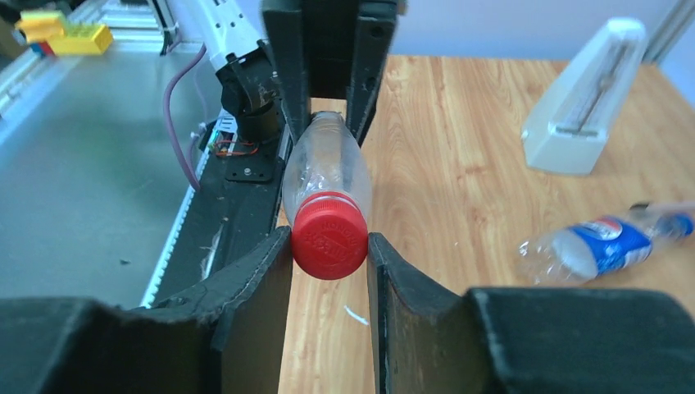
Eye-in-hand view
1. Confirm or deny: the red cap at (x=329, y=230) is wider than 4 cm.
No
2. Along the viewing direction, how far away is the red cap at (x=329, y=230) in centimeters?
13.5
